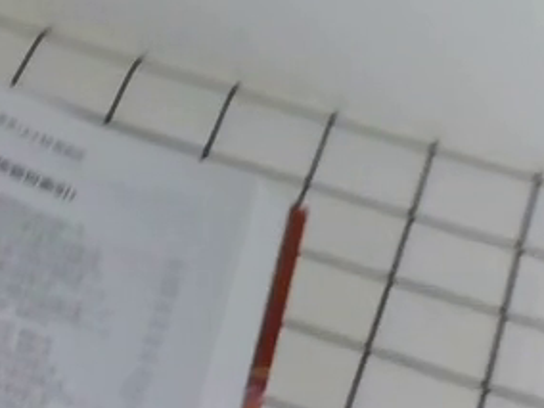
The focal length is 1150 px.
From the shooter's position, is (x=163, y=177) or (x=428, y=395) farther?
(x=163, y=177)

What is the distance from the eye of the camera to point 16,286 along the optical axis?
43.0 cm

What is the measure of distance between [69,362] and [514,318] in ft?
0.585

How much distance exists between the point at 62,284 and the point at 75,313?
14 mm

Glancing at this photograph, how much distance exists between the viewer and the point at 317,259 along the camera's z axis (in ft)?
1.540

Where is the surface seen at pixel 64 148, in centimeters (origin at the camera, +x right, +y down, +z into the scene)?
(-8.6, -2.3, 47.7)

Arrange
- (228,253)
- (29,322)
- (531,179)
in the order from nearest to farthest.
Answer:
(29,322), (228,253), (531,179)

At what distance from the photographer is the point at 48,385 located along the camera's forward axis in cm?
40.5

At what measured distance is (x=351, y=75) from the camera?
1.675 ft

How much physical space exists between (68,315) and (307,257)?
10.3 cm

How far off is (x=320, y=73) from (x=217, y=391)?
6.47 inches

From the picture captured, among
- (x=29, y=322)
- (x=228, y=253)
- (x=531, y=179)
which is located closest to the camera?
(x=29, y=322)

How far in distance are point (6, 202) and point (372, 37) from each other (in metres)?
0.166

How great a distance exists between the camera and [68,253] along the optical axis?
44.5cm

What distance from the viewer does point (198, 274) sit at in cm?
45.0

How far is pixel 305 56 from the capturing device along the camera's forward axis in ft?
1.673

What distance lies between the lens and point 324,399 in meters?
0.426

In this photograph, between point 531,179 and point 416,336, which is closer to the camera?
point 416,336

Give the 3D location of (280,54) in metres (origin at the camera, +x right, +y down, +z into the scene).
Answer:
(0.004, -0.065, 0.513)

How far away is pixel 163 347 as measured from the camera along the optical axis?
0.424 meters

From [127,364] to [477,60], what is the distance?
19.3cm

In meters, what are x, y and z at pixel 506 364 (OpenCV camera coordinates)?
(0.091, 0.063, 0.449)
